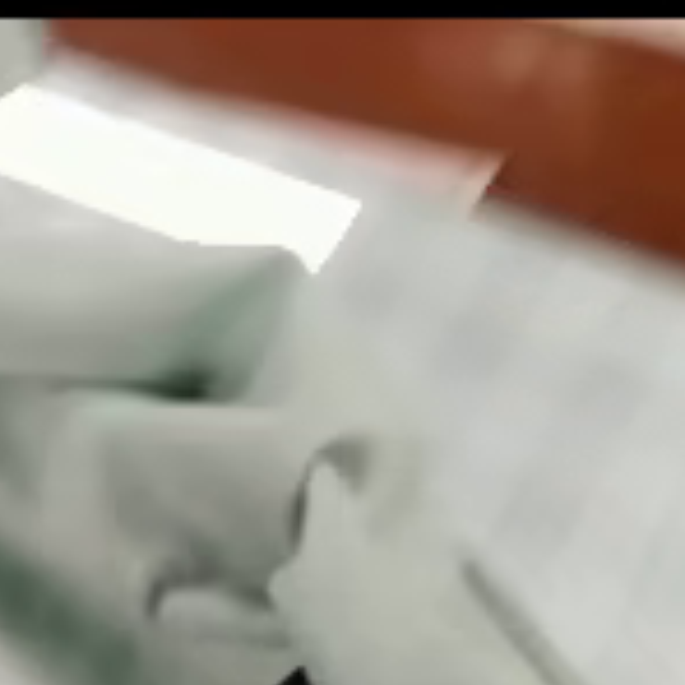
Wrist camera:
depth to pixel <678, 312> = 625 mm.
proximity winner pixel <25, 118> vs pixel <553, 270> = Pixel <553, 270>.
pixel <474, 224> camera depth = 681 mm.
